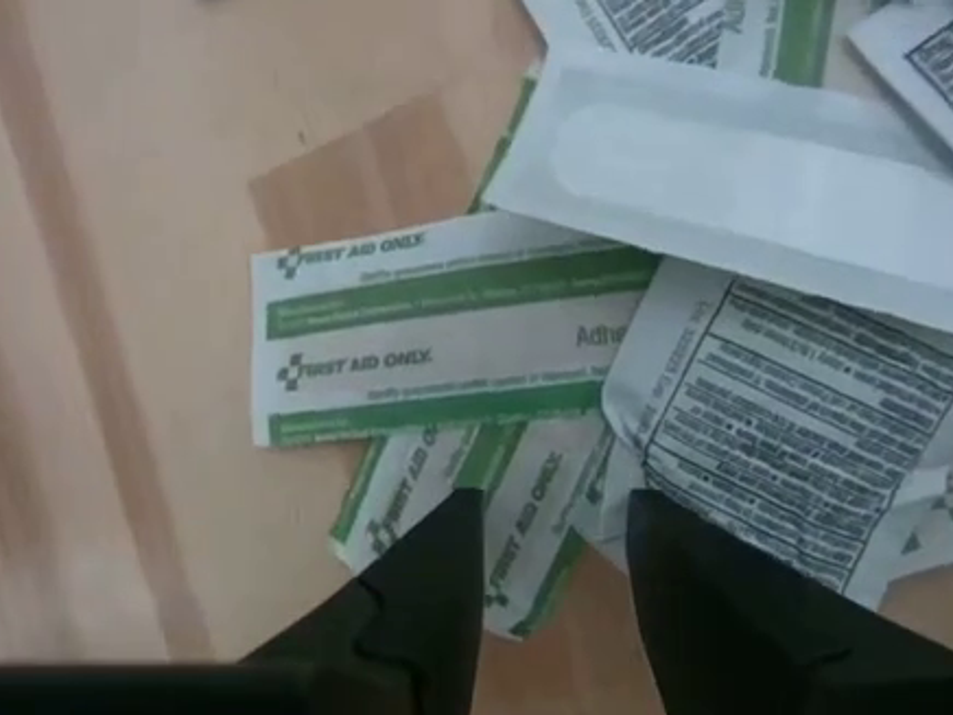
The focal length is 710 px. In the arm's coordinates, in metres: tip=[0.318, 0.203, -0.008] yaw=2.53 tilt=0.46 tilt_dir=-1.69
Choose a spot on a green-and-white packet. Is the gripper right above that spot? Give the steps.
Green-and-white packet: pixel (536, 460)
Going straight down, the gripper lands at: (558, 516)
Gap right in the picture ~ -0.002 m
Gap up in the picture ~ 0.008 m
Picture right, in the arm's axes = (cos(yaw), sin(yaw)) = (cos(2.53), sin(2.53)) = (-0.819, 0.574)
Picture up, in the arm's axes = (-sin(yaw), cos(yaw)) = (-0.574, -0.819)
Move = gap right * picture right + gap up * picture up = -0.002 * (-0.819, 0.574) + 0.008 * (-0.574, -0.819) = (-0.003, -0.008) m
Goal = tip + move = (0.318, 0.203) + (-0.003, -0.008) = (0.315, 0.195) m
Length of the move = sqrt((-0.003)**2 + (-0.008)**2) = 0.009 m
Lined up (within 0.02 m)? 0.009 < 0.02, so yes
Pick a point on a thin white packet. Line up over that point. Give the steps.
Thin white packet: pixel (798, 407)
Going straight down, the gripper lands at: (558, 516)
Gap right in the picture ~ 0.035 m
Gap up in the picture ~ 0.016 m
Picture right, in the arm's axes = (cos(yaw), sin(yaw)) = (cos(2.53), sin(2.53)) = (-0.819, 0.574)
Picture up, in the arm's axes = (-sin(yaw), cos(yaw)) = (-0.574, -0.819)
Move = gap right * picture right + gap up * picture up = 0.035 * (-0.819, 0.574) + 0.016 * (-0.574, -0.819) = (-0.038, 0.007) m
Goal = tip + move = (0.318, 0.203) + (-0.038, 0.007) = (0.280, 0.210) m
Length of the move = sqrt((-0.038)**2 + 0.007**2) = 0.039 m
Lined up to begin with (within 0.02 m)? 0.039 >= 0.02, so no
